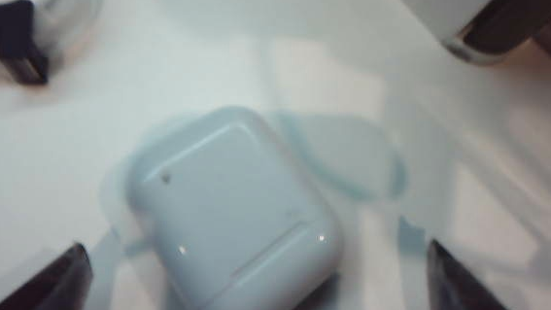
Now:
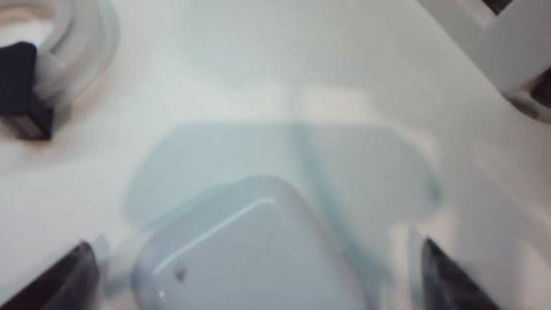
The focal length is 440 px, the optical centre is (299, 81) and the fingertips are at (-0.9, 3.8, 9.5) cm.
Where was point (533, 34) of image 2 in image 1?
out of view
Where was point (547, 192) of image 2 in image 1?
[477, 122]
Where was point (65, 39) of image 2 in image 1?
out of view
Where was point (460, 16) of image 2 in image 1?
out of view
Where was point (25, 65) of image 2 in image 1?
[25, 18]
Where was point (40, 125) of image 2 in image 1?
[38, 70]
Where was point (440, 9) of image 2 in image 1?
out of view
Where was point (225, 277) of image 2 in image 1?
[204, 181]
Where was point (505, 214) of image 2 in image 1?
[441, 139]
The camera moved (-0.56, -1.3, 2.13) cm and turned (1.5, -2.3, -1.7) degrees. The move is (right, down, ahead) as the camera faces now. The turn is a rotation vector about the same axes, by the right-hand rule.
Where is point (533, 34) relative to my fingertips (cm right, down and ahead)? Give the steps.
Match in image 1: out of view, so can't triangulate
Estimated depth ≈ 12.8 cm
Right of the camera = (x - centre x) · depth / focal length = (533 - 299) · 12.8 / 440 = 6.8 cm
Down from the camera = (y - centre y) · depth / focal length = (34 - 81) · 12.8 / 440 = -1.4 cm
Offset = (right, down, depth) - fingertips = (6.8, -1.4, 12.8) - (-0.9, 3.8, 9.5) = (7.7, -5.2, 3.3) cm
Between the fingers? no
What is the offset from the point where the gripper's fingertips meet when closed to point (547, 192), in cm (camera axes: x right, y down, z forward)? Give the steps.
Match in image 1: (477, 122)
Lens distortion: small
With the camera's turn undone = (477, 122) rotated by (-1.5, 2.3, 1.7) degrees = (497, 140)
Shift in y = 140 - 192 = -52 px
Pixels from centre = 140 - 81 = 59 px
Depth = (focal length · move down - pixels from centre · move ahead) / shift = (440 · (-1.3) - 59 · 2.13) / (-52) = (-572 - 125.67) / (-52) = -697.67 / (-52) = 13.4 cm
Right of the camera = (x - centre x) · depth / focal length = (547 - 299) · 13.4 / 440 = 7.6 cm
Down from the camera = (y - centre y) · depth / focal length = (192 - 81) · 13.4 / 440 = 3.4 cm
Offset = (right, down, depth) - fingertips = (7.6, 3.4, 13.4) - (-0.9, 3.8, 9.5) = (8.5, -0.4, 3.9) cm
Between the fingers? no
